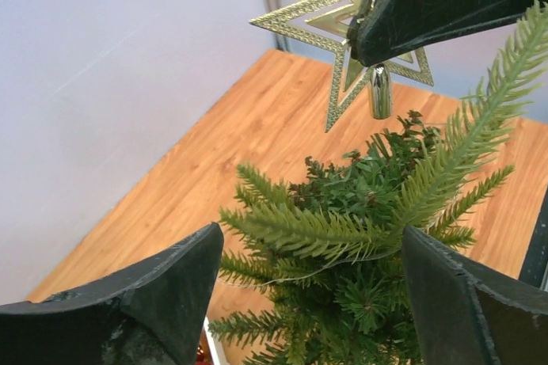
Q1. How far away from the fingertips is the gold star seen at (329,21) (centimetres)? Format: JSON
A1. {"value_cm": 8.5}

